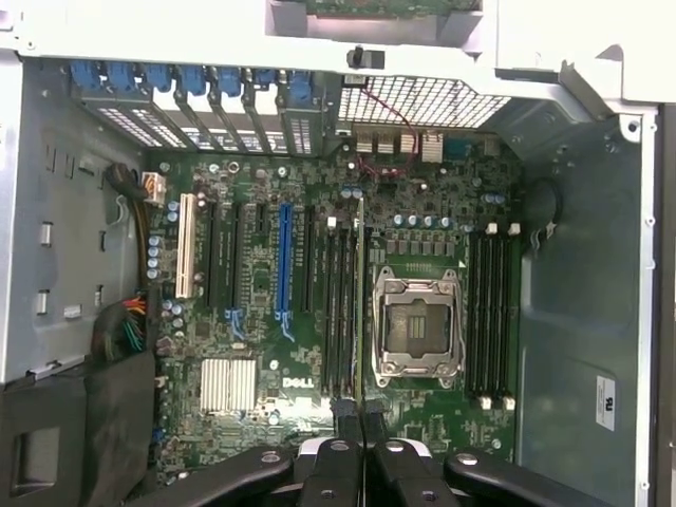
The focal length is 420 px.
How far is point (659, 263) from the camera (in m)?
0.217
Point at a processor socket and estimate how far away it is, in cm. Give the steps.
Pixel: (418, 343)
Edges: (417, 378), (419, 280)
Apparent size = √((419 − 417)² + (378 − 280)²) = 98 px
Physical size ≈ 8.3 cm
Depth = focal length × physical size / apparent size = 420 × 8.3 / 98 = 35.6 cm
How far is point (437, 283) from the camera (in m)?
0.357
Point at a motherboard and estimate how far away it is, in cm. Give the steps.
Pixel: (330, 279)
Edges: (162, 317), (515, 296)
Apparent size = √((515 − 162)² + (317 − 296)²) = 354 px
Physical size ≈ 30.4 cm
Depth = focal length × physical size / apparent size = 420 × 30.4 / 354 = 36.1 cm
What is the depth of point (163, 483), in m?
0.348
